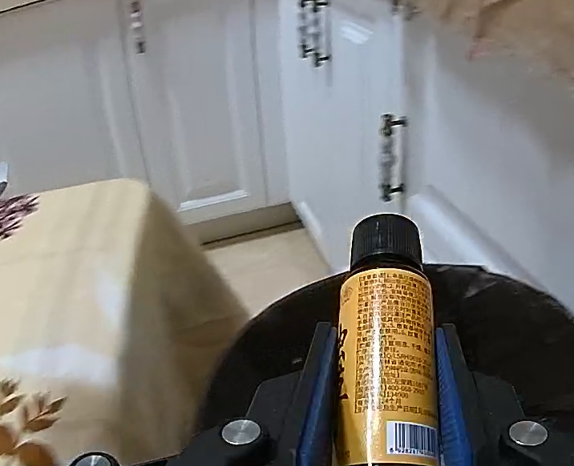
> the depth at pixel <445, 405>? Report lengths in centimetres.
9.1 cm, roughly.
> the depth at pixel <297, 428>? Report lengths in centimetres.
8.4 cm, roughly.
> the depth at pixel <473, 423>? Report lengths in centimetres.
7.9 cm, roughly.
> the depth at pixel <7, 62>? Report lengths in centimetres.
92.2 cm, roughly.
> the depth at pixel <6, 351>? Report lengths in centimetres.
23.1 cm, roughly.
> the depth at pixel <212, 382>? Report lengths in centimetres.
30.2 cm, roughly.
